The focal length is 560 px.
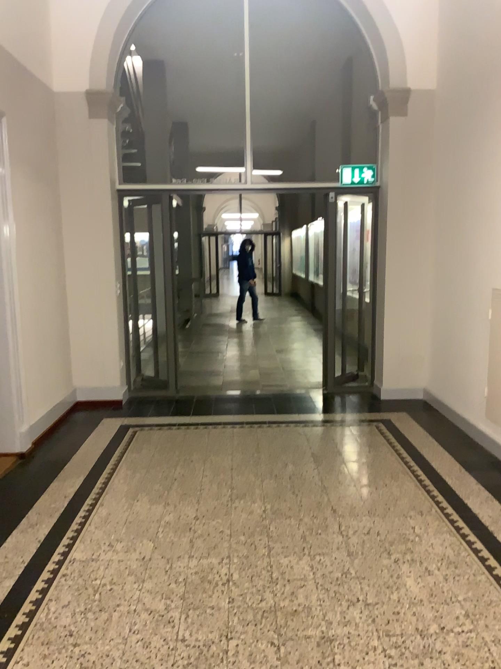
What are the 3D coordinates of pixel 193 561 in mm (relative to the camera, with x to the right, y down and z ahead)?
(-276, 1149, 2725)

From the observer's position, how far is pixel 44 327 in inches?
186

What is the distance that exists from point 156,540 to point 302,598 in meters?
0.88

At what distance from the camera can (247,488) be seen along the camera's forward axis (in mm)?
3553

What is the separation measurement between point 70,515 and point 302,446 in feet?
5.93

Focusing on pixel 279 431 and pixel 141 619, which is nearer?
pixel 141 619

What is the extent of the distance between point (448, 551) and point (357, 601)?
67 centimetres

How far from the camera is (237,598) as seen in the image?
2.44 metres

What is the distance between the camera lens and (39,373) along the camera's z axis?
14.8ft

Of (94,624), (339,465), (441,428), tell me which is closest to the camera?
(94,624)

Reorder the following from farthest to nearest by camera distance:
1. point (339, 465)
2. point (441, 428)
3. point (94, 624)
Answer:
point (441, 428), point (339, 465), point (94, 624)

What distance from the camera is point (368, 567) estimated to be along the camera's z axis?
267cm

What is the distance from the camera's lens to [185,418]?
4.93 meters

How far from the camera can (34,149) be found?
4578 millimetres

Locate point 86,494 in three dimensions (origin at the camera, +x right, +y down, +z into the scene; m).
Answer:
(-1.03, 1.05, 3.49)

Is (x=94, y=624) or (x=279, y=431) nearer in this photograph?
(x=94, y=624)

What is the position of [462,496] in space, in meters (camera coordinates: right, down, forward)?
(1.30, 1.03, 3.39)

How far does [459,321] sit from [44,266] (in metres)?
3.61

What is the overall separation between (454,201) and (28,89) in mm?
3652

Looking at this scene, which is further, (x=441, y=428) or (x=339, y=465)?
(x=441, y=428)

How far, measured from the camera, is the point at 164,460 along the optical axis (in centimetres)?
405

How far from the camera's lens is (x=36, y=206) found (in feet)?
15.2

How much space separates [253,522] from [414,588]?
948 mm
